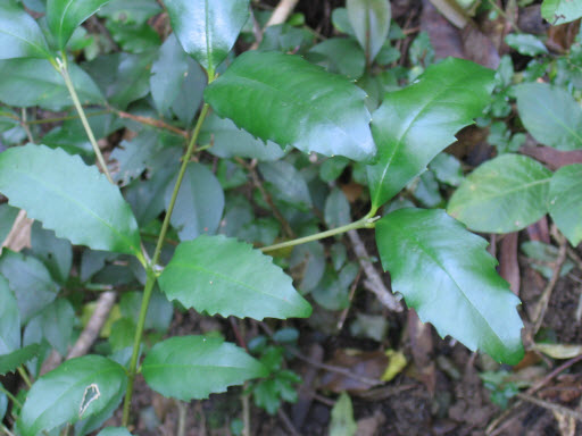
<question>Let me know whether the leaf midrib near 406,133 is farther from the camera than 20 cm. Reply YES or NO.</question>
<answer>YES</answer>
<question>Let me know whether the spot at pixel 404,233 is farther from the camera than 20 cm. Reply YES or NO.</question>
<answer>YES</answer>
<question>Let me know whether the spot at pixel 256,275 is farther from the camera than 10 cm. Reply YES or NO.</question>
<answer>YES</answer>
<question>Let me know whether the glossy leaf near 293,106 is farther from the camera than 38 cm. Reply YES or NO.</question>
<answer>NO</answer>
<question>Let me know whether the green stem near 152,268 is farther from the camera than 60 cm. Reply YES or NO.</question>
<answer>NO</answer>
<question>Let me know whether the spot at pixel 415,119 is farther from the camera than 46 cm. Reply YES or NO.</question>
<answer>NO</answer>
